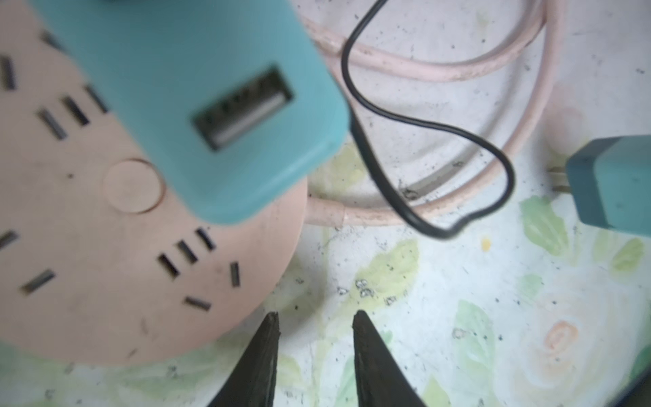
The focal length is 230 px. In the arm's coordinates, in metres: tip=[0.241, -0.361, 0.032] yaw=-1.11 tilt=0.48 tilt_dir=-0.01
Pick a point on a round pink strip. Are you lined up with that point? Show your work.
Round pink strip: pixel (88, 281)
Where the gripper would land: (307, 306)
Gap right in the image ~ -0.068 m
Gap up in the image ~ 0.029 m
Image right, in the arm's axes = (cos(yaw), sin(yaw)) = (cos(-1.11), sin(-1.11)) = (0.445, -0.896)
Image up, in the arm's axes = (-sin(yaw), cos(yaw)) = (0.896, 0.445)
Move = gap right * image right + gap up * image up = -0.068 * (0.445, -0.896) + 0.029 * (0.896, 0.445) = (-0.004, 0.074) m
Goal = tip + move = (0.241, -0.361) + (-0.004, 0.074) = (0.237, -0.287) m
Length of the move = sqrt((-0.004)**2 + 0.074**2) = 0.074 m
Lined up (within 0.02 m)? 0.074 >= 0.02, so no
